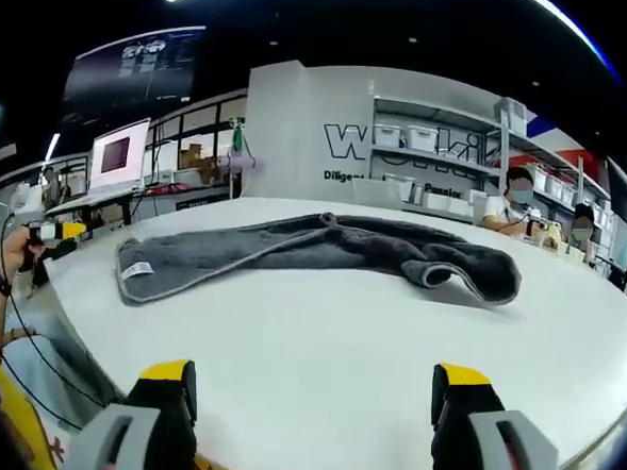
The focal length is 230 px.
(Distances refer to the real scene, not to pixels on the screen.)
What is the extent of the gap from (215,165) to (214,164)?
0.072 feet

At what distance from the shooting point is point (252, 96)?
2.638m

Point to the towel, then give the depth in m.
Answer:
[314,251], 0.353 m

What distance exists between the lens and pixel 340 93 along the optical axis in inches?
100.01

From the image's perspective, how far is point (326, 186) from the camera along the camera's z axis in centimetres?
290.0

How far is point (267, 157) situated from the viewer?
2.860 metres

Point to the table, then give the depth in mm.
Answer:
[325,347], 176 mm

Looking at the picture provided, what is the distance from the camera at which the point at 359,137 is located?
103.64 inches

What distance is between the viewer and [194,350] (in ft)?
0.506

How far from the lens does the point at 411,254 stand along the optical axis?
0.311 metres

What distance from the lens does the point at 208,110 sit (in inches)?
140.58

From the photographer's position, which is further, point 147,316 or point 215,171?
point 215,171

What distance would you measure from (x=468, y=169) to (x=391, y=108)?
1.246 m

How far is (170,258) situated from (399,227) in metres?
0.363

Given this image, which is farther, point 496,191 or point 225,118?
point 225,118

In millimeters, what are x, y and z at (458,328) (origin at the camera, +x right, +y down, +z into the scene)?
(163, 99, 196)

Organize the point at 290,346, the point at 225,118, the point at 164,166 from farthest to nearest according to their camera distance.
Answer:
the point at 164,166 → the point at 225,118 → the point at 290,346

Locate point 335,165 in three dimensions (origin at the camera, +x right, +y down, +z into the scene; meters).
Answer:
(0.284, -0.905, 2.797)

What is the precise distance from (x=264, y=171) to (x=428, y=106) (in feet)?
7.145
